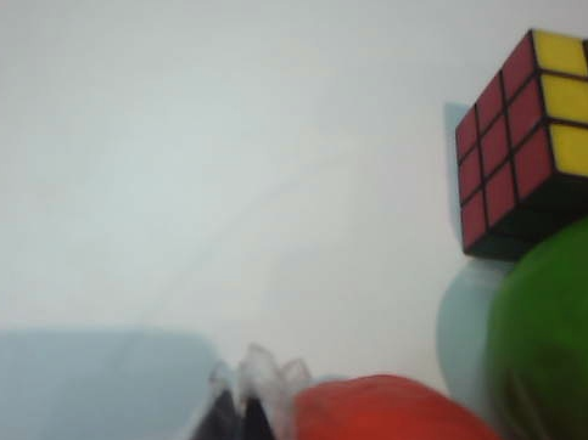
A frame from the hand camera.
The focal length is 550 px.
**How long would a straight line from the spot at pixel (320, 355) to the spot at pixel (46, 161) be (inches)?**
It comes to 4.5 inches.

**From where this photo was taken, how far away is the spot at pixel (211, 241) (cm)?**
That's 18.7 centimeters.

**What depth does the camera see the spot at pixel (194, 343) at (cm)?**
17.1 centimeters or so.

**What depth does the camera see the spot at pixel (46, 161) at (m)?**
0.189 meters.

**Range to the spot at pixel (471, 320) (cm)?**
Maybe 19.0 centimeters.

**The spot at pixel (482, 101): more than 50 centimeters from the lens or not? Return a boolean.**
False

